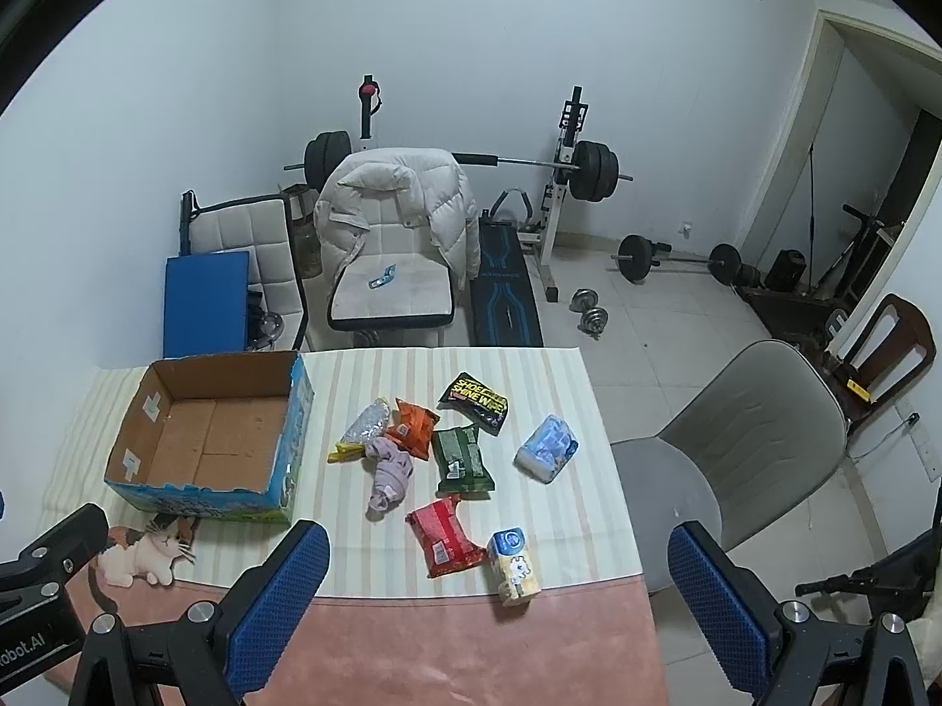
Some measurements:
proximity winner the blue tissue pack @ column 548, row 446 vs the grey chair @ column 752, row 433: blue tissue pack
the blue tissue pack @ column 548, row 446 len (inches): 4.1
the blue tissue pack @ column 548, row 446 physical width (inches): 2.9
camera-to-purple cloth @ column 390, row 474 distance (inches): 22.3
